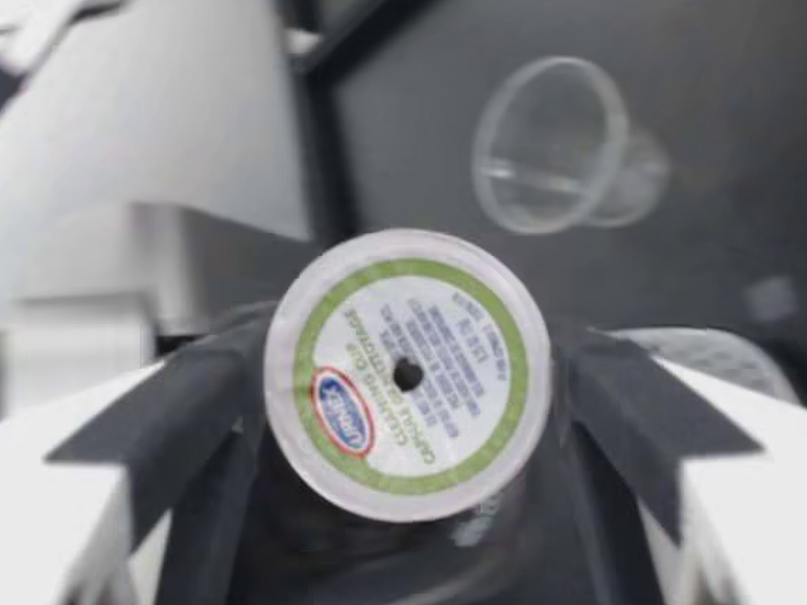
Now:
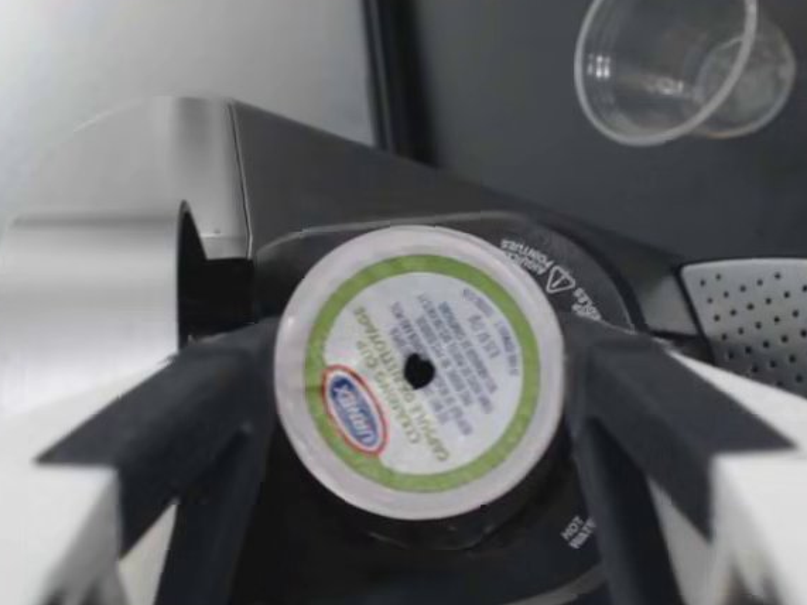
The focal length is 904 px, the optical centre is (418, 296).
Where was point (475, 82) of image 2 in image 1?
[395, 184]
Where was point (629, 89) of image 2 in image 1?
[527, 186]
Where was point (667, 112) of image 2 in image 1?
[560, 205]
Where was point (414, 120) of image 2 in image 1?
[342, 219]
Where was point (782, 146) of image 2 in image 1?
[658, 232]
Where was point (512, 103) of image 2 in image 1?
[429, 202]
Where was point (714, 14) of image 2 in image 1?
[596, 122]
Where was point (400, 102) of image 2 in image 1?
[329, 203]
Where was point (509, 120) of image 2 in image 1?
[427, 217]
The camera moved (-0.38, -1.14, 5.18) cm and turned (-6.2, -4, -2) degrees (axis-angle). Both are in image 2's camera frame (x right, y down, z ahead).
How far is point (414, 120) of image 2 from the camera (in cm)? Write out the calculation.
Same point in image 1: (342, 219)
Lens distortion: small
Without the rotation = (342, 219) rotated by (6.2, 4, 2) degrees = (409, 118)
Shift in x = 409 − 414 = -5 px, too small to triangulate
Estimated depth ≈ 62.6 cm
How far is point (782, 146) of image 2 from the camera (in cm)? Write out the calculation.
Same point in image 1: (658, 232)
Lens distortion: small
Without the rotation = (658, 232) rotated by (6.2, 4, 2) degrees = (735, 140)
Shift in x = 735 − 782 = -47 px
Pixels from centre = 735 − 418 = 317 px
Depth = (focal length × move right − pixels from centre × move ahead) ÷ shift = (904 × (-0.38) − 317 × 5.18) ÷ (-47) = (-343.52 − 1642.06) ÷ (-47) = -1985.58 ÷ (-47) = 42.2 cm
